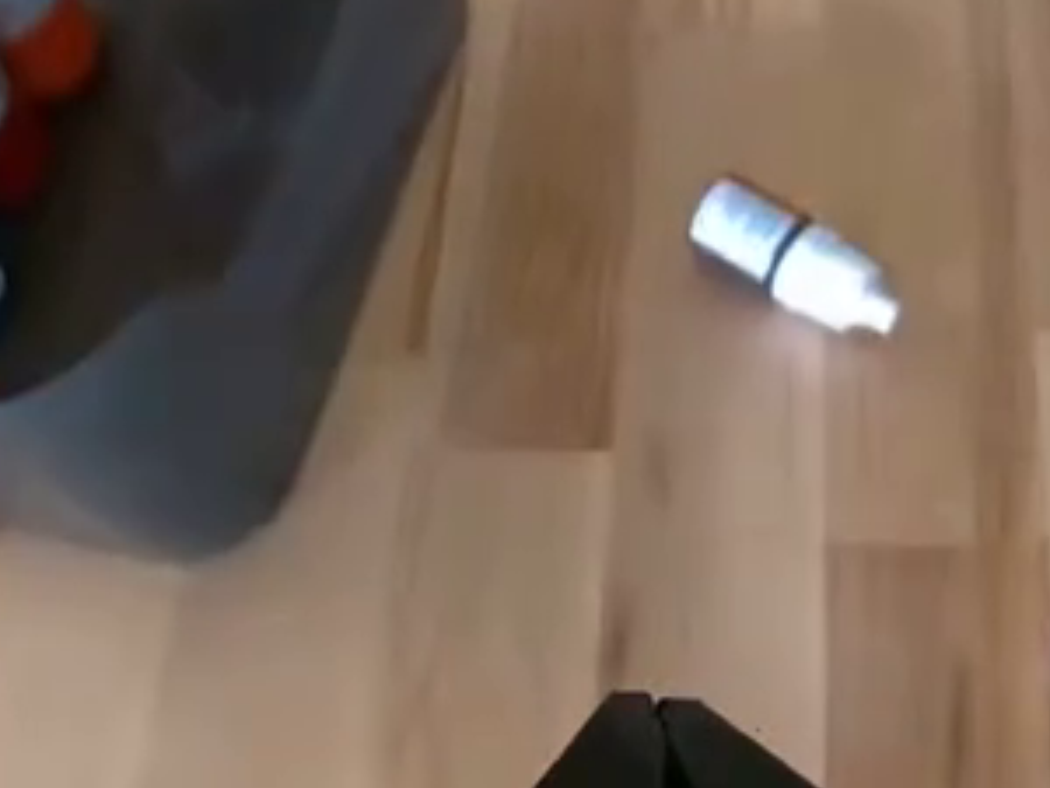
Operator: Horizontal position check: is the tiny bottle right or left of the grey tub @ 141,337 in the image?
Robot: Right.
Operator: Based on the photo, is the tiny bottle narrow enough to grip with fingers that open to 8 mm? Reply YES or NO.
Robot: NO.
